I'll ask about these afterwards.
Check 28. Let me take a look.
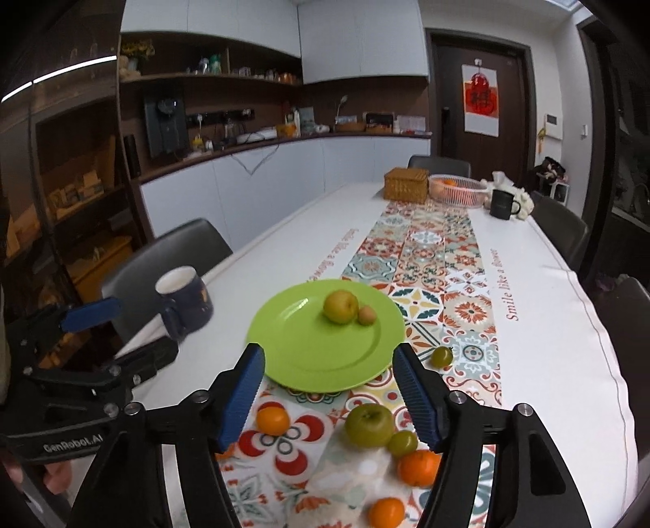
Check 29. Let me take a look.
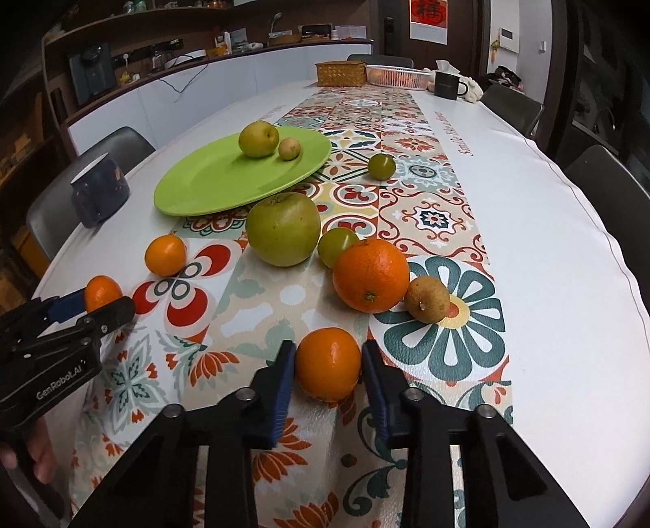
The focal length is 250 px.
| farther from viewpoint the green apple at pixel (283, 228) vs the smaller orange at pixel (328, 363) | green apple |
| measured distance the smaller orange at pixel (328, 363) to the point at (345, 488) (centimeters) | 6.5 |
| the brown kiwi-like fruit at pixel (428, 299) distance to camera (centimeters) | 12.5 |
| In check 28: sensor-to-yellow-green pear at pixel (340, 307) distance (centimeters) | 34.5 |
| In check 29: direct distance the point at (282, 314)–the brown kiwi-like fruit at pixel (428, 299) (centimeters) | 8.5 |
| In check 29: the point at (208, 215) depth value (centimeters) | 22.1 |
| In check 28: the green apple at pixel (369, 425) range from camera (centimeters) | 19.8 |
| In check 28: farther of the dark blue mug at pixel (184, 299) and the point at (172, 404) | dark blue mug at pixel (184, 299) |
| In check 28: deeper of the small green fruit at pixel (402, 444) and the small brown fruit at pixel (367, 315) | small brown fruit |
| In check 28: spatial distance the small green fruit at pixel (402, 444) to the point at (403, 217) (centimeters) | 66.2 |
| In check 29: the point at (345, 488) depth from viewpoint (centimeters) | 8.8 |
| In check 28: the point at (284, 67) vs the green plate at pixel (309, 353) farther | point at (284, 67) |
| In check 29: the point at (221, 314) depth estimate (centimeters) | 15.2 |
